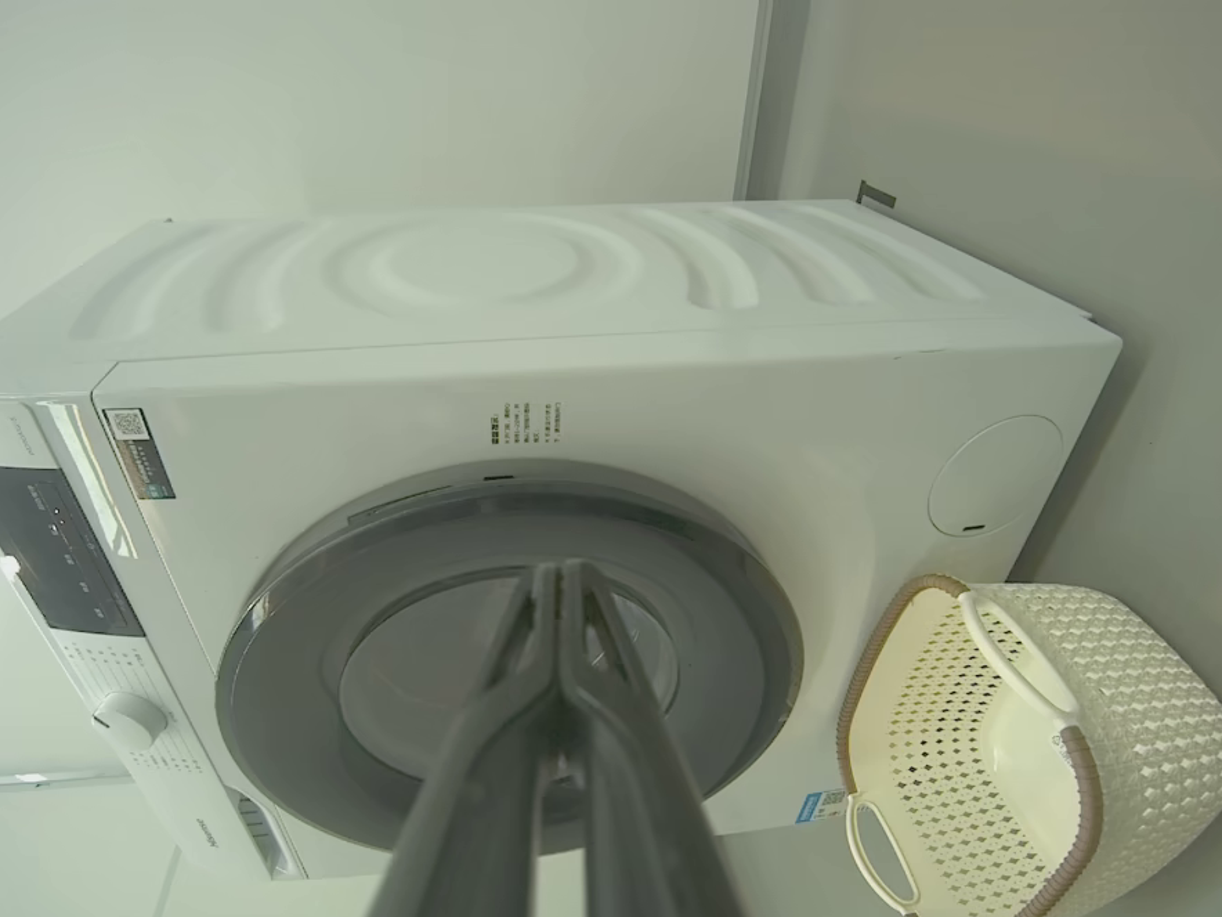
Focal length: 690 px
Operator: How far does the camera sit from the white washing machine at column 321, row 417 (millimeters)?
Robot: 413 mm
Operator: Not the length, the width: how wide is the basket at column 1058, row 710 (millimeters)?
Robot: 309 mm
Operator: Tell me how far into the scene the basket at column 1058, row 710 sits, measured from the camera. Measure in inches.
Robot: 15.8 in
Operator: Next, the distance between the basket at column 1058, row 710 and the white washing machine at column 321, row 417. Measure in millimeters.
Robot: 470 mm
